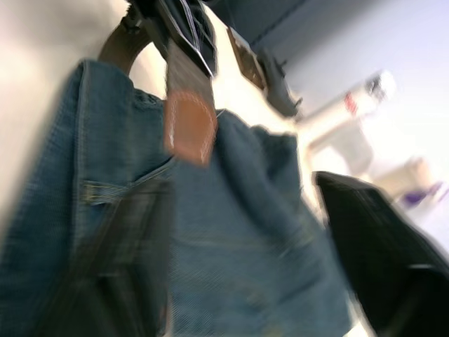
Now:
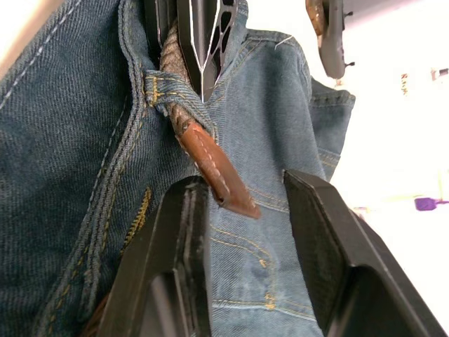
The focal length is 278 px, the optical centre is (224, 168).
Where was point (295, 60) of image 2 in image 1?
[229, 129]
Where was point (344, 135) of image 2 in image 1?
[296, 169]
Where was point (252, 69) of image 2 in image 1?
hidden
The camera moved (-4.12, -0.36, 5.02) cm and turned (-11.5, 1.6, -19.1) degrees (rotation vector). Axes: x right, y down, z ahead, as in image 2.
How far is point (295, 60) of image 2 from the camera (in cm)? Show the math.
Match in image 1: (229, 129)
Lens distortion: small
Corrected for the turn = (229, 129) rotated by (11.5, -1.6, 19.1) degrees = (244, 74)
Parallax in x = 244 - 295 = -51 px
Pixels from centre = 244 - 224 = 20 px
Depth = (focal length * move right - pixels from centre * move ahead) / parallax = (278 * (-4.12) - 20 * 5.02) / (-51) = (-1145.36 - 100.4) / (-51) = -1245.76 / (-51) = 24.4 cm
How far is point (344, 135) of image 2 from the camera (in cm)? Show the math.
Match in image 1: (296, 169)
Lens distortion: small
Corrected for the turn = (296, 169) rotated by (11.5, -1.6, 19.1) degrees = (294, 136)
Parallax in x = 294 - 344 = -50 px
Pixels from centre = 294 - 224 = 70 px
Depth = (focal length * move right - pixels from centre * move ahead) / parallax = (278 * (-4.12) - 70 * 5.02) / (-50) = (-1145.36 - 351.4) / (-50) = -1496.76 / (-50) = 29.9 cm
